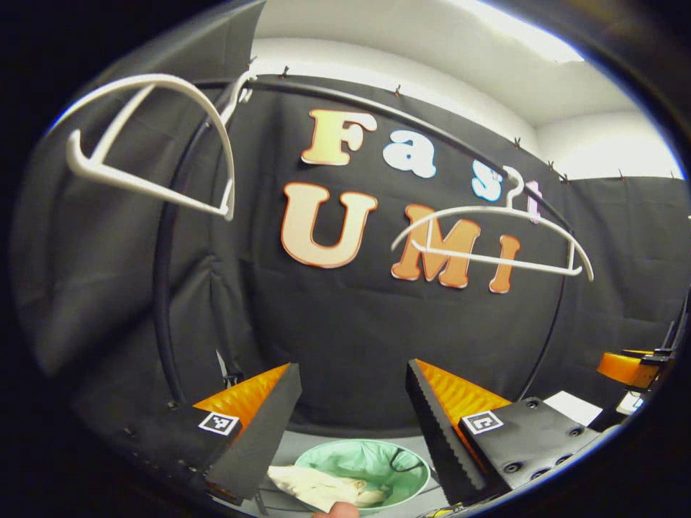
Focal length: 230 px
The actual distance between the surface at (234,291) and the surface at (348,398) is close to 73.7 centimeters.
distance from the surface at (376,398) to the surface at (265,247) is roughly 89.8 centimeters
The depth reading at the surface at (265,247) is 81.7 centimeters.
